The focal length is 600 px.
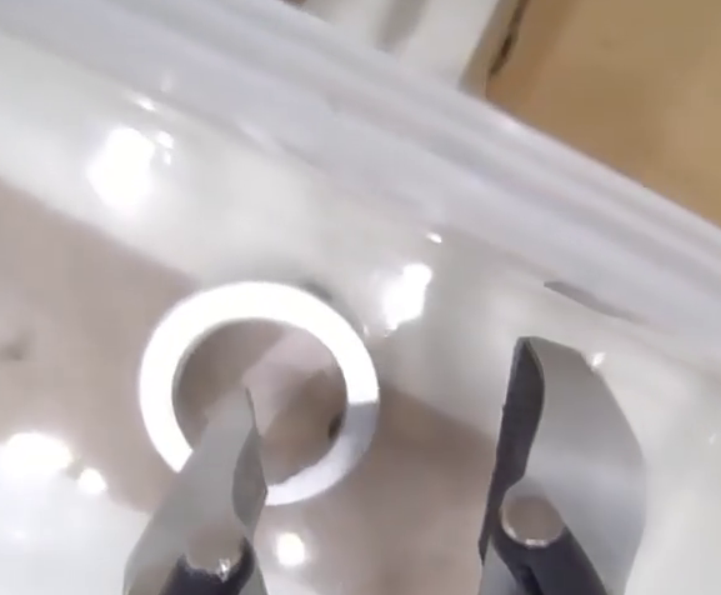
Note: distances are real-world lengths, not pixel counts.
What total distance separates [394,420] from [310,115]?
2.78 inches

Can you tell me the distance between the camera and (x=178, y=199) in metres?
0.134

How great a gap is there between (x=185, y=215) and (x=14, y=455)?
2.89 inches

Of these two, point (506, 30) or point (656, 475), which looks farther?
point (656, 475)

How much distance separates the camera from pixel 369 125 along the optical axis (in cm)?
13.3

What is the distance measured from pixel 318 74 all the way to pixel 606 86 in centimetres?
6.1

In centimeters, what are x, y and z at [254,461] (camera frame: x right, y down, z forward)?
(-2.1, 3.0, 10.9)

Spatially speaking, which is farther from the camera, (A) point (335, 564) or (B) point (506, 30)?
(A) point (335, 564)

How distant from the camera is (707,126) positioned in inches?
5.34

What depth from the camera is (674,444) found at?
15.0cm

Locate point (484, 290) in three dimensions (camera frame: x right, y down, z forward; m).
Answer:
(0.027, -0.001, 0.140)

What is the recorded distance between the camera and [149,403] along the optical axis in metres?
0.128

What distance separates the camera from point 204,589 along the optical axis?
75 millimetres

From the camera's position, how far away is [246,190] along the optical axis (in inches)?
5.28

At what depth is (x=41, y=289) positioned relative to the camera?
0.137m

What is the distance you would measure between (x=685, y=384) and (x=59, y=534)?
16.5 centimetres
